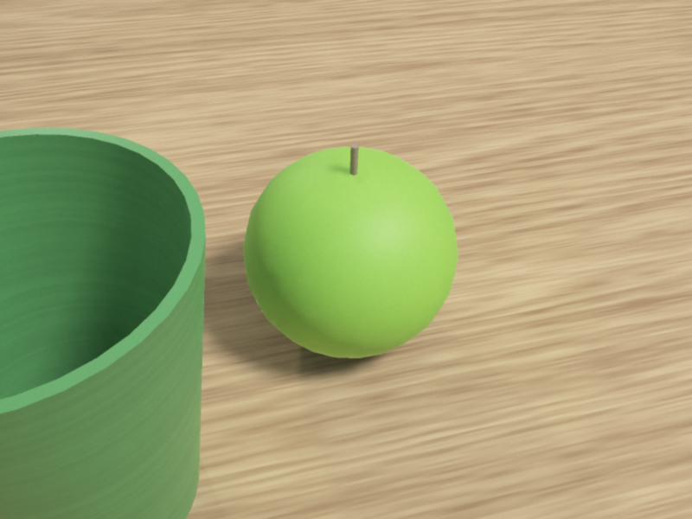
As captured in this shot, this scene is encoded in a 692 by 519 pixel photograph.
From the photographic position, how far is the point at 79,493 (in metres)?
0.149

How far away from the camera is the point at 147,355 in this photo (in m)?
0.133

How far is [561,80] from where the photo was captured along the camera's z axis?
1.308 feet

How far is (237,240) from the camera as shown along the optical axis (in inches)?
11.63

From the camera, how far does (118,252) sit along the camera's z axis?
0.635ft

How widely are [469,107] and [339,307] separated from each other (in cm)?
20.3

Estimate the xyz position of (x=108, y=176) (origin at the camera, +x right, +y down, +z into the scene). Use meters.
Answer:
(-0.061, -0.021, 0.179)

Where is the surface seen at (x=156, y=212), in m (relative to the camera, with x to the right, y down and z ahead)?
(-0.048, -0.012, 0.176)

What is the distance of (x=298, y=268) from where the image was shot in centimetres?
21.0

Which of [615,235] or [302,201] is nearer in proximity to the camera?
[302,201]

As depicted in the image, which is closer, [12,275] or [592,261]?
[12,275]

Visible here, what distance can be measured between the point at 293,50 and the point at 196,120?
0.295ft

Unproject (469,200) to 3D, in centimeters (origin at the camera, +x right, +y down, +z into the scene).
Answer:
(5.6, -2.7, 31.9)

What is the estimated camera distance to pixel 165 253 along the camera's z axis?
18.2 cm

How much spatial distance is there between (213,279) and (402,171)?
96mm

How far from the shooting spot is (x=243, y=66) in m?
0.402

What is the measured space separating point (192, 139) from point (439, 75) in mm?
147

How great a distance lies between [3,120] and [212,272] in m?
0.161

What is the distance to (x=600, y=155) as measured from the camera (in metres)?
0.347

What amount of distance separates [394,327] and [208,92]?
21.6cm

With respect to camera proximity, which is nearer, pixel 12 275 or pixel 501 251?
pixel 12 275
